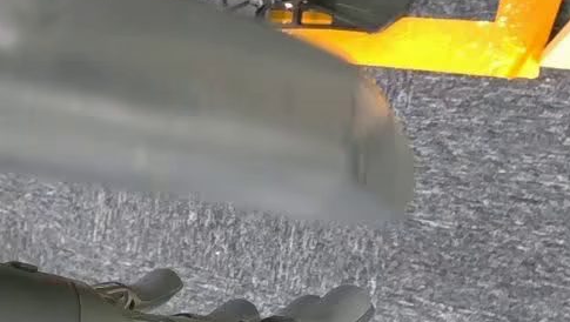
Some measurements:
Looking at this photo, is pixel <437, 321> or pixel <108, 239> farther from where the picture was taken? Pixel <108, 239>.
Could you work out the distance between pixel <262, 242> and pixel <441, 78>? Around 11.3 in.
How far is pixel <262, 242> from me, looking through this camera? Around 25.4 in.
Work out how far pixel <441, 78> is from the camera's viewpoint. Around 22.8 in.
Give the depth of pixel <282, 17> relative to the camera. Around 24.0 in.
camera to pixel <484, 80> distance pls Around 22.3 in.
